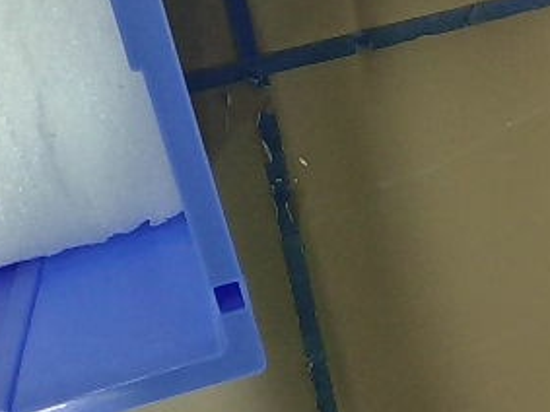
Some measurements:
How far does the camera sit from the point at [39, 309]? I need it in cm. 35.4 centimeters
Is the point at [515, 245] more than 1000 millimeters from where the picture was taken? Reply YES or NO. NO
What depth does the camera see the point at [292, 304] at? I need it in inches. 17.8 inches
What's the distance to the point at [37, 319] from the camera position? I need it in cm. 34.9 centimeters
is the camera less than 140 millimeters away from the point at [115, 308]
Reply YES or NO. NO
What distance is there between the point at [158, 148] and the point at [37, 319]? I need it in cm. 8.6 centimeters
